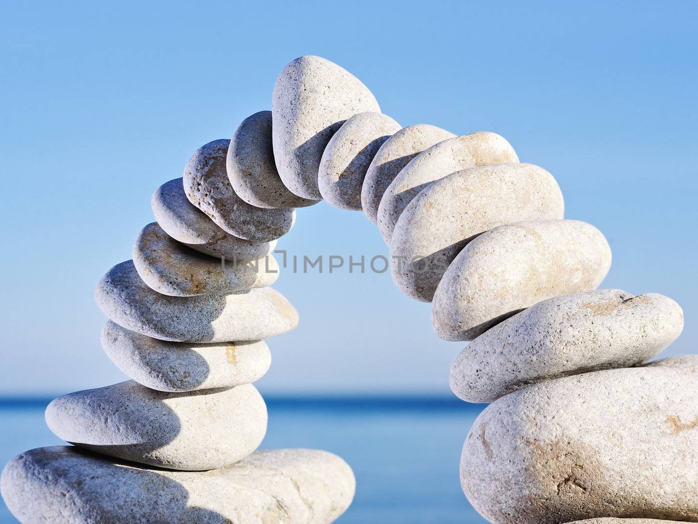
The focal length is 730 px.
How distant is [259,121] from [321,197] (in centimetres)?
60

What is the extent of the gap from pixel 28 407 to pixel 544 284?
66.1 feet

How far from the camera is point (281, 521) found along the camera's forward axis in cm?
475

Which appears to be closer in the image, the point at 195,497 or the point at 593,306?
the point at 593,306

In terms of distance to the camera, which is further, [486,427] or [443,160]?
[443,160]

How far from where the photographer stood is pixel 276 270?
4.94 meters

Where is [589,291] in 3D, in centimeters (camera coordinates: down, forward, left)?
(10, 259, -84)

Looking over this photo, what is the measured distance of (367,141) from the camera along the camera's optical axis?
10.6 feet

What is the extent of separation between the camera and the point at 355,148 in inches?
127

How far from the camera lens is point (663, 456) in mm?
2136

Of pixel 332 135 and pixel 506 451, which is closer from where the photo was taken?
pixel 506 451

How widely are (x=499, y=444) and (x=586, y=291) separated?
2.12 ft

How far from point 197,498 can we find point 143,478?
1.18ft

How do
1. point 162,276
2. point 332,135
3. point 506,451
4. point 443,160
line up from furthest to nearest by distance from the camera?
point 162,276
point 332,135
point 443,160
point 506,451

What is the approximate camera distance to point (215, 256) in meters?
4.61

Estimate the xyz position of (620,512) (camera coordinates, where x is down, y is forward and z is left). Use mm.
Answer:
(754, 2214, -816)

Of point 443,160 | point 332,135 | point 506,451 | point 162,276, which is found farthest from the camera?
point 162,276

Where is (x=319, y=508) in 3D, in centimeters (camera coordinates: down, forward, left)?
(173, 514, 21)

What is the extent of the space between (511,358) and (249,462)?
337 cm

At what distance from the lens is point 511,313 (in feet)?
8.49

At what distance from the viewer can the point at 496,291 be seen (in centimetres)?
249

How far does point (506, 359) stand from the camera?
7.93 ft

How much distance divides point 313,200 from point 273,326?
1341mm
